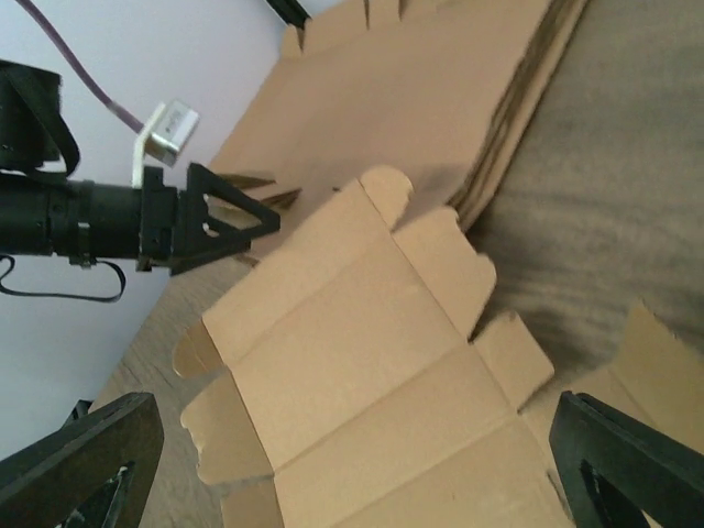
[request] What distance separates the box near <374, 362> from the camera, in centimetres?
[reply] 29.2 centimetres
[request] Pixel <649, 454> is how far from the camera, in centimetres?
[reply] 6.5 centimetres
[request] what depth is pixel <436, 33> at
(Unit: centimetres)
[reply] 46.8 centimetres
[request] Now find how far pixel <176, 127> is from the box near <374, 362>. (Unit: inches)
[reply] 9.3 inches
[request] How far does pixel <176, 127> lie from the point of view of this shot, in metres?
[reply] 0.335 metres
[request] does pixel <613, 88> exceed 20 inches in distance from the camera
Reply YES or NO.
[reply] NO
